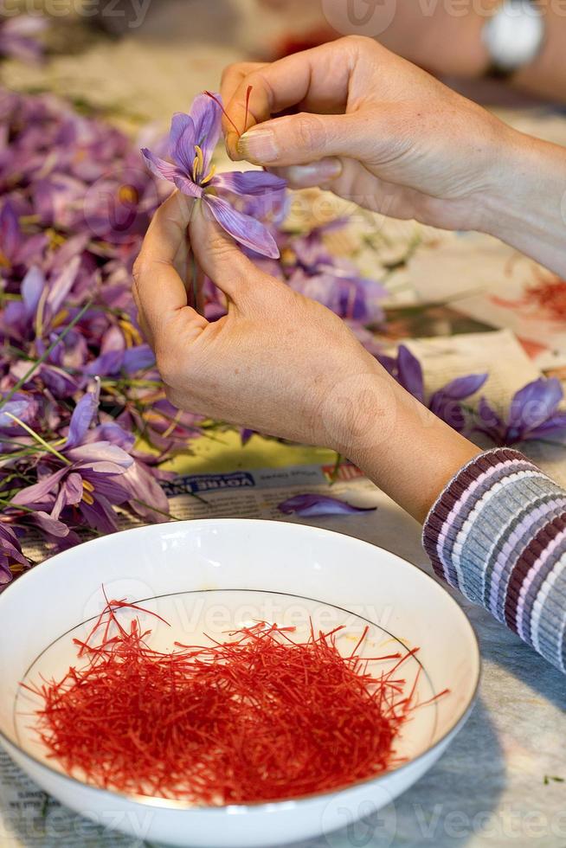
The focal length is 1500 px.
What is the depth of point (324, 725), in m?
0.530
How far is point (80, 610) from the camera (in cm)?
57.0
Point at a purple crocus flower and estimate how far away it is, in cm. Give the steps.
Location: (213, 184)
Edges: (173, 115), (275, 257)
Size in the image = √((275 − 173)² + (257 − 115)²) = 175 px
Physical size ≈ 7.0 cm
Distance from the camera = focal length × physical size / size in the image = 1500 × 7.0 / 175 = 60.0 cm
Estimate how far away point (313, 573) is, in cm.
58.6
